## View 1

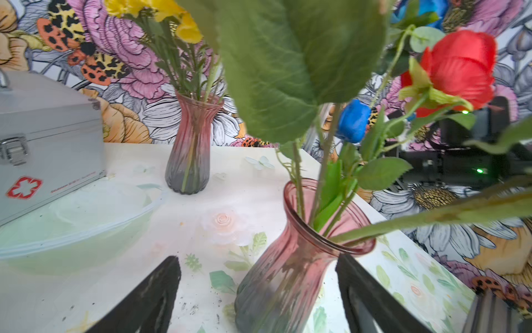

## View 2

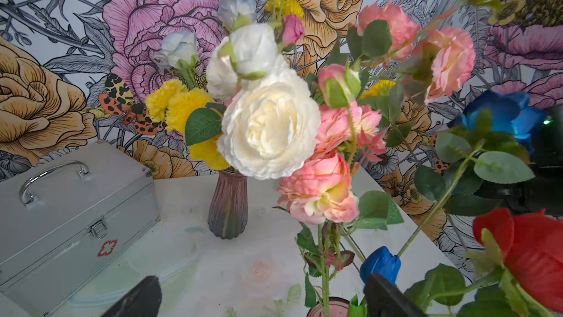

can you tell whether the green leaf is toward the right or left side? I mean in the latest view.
Right
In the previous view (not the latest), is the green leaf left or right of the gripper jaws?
Right
